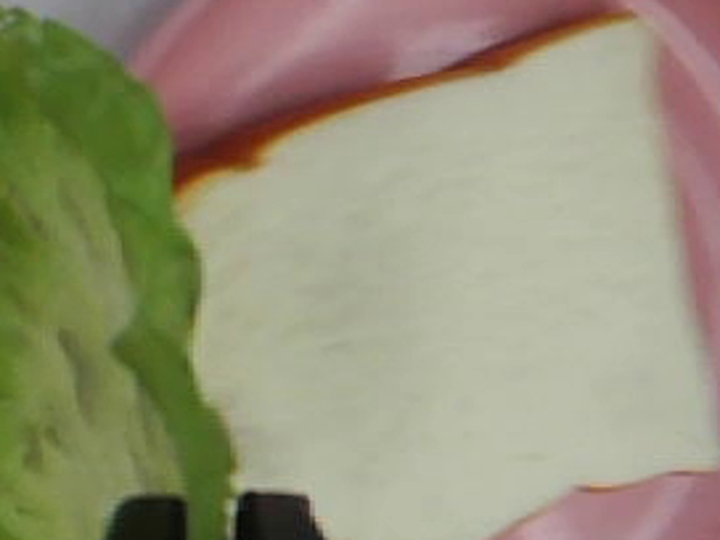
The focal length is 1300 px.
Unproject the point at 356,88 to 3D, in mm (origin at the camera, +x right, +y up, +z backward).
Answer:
(-1, 41, -297)

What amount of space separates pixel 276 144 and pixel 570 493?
0.119 m

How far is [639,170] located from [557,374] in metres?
0.049

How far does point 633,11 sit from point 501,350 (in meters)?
0.086

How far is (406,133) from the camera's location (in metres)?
0.281

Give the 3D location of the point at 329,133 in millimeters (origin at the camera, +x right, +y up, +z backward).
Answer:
(-6, 29, -274)

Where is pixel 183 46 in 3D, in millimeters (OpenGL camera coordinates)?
(-37, 47, -269)

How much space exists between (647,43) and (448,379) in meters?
0.092

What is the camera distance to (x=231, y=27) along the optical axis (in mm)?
277

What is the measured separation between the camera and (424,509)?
0.941ft

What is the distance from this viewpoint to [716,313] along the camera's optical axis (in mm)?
336

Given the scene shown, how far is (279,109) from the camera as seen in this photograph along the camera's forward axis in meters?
0.288

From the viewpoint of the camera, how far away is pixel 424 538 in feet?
0.944

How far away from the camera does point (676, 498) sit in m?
0.336

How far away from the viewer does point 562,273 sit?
0.963 ft

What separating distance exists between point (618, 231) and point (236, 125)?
88 mm

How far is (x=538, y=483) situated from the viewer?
11.71 inches

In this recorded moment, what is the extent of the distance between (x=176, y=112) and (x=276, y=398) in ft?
0.210
